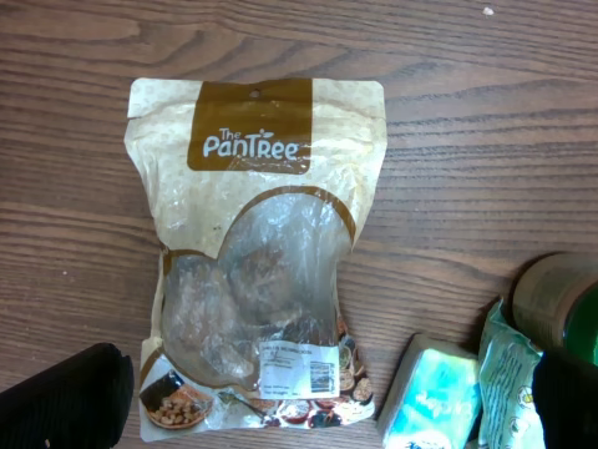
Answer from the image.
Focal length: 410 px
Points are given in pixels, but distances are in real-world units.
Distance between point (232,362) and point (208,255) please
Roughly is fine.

7 centimeters

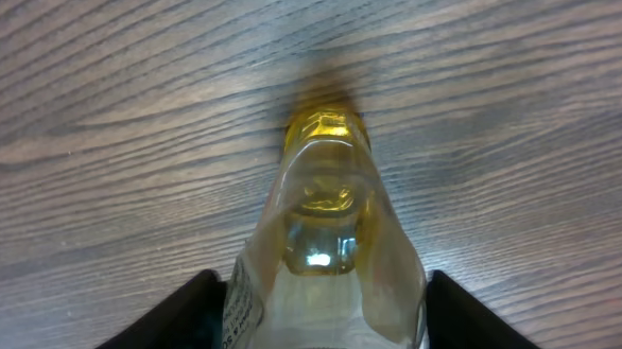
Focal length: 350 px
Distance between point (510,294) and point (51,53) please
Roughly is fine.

30 centimeters

